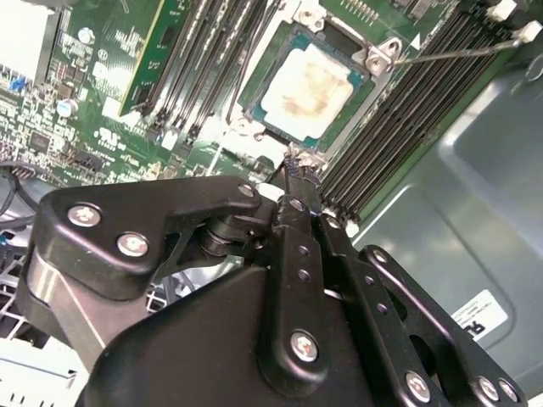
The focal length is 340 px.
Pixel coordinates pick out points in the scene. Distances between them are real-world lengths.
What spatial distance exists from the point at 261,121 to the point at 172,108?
5.4 centimetres

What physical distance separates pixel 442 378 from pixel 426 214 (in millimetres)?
128

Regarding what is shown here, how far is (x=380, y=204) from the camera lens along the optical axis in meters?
0.240

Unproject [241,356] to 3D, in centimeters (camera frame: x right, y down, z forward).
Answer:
(-0.5, 2.8, 6.1)

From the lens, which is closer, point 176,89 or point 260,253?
point 260,253

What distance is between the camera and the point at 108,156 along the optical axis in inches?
8.72

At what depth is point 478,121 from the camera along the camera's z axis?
20.1 centimetres

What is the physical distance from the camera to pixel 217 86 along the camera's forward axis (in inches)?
7.72

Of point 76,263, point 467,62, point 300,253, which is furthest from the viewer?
point 467,62

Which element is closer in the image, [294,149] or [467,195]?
[467,195]

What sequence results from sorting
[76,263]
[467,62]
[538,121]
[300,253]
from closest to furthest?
[76,263] → [300,253] → [538,121] → [467,62]

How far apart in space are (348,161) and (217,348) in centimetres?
18.1

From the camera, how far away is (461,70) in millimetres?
193

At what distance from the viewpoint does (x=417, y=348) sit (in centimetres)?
10.1

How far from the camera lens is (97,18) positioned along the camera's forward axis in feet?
0.584

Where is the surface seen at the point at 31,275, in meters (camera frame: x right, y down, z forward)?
(-0.050, 0.016, 0.070)

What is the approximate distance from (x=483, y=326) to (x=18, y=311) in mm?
269

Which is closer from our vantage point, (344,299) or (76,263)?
(76,263)

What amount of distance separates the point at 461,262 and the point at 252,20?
165mm

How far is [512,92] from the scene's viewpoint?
0.617 ft

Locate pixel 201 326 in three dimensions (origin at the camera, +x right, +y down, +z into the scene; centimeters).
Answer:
(-1.3, 2.3, 6.3)

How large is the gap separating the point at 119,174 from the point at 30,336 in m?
0.118

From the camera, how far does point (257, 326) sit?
0.069 metres
